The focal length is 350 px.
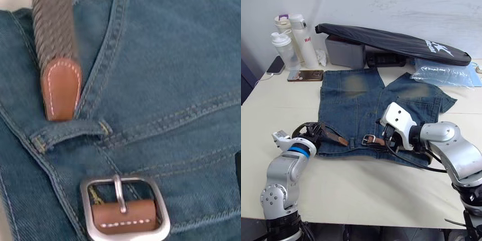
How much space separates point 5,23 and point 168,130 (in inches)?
5.09

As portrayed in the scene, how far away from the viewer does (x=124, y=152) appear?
0.674 ft

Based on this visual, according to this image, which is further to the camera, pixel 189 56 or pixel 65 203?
pixel 189 56

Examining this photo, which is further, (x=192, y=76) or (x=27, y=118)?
(x=192, y=76)

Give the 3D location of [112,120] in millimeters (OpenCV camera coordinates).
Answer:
(-5, 0, 218)

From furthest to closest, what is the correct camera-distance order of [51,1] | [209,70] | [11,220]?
[209,70] > [51,1] > [11,220]

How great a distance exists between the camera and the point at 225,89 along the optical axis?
0.250m

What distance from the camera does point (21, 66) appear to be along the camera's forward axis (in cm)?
22.1

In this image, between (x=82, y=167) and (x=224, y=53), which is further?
(x=224, y=53)

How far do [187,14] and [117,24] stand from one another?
0.060 meters

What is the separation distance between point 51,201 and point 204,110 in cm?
11.6

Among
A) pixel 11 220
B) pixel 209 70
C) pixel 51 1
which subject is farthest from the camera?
pixel 209 70

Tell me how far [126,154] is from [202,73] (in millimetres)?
90

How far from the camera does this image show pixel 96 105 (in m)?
0.223

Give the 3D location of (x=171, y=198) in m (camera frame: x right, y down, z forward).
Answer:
(0.027, 0.042, 0.191)

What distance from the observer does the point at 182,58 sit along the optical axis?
26.2 cm

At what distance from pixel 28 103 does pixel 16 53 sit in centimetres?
4.0

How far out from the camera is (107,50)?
0.254 m

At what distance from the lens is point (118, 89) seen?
0.235 meters

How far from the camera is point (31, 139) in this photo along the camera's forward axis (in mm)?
191

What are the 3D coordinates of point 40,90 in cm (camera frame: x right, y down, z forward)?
(-4.9, -1.8, 21.6)

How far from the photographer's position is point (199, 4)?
0.991 feet

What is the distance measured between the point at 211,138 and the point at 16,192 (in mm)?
120
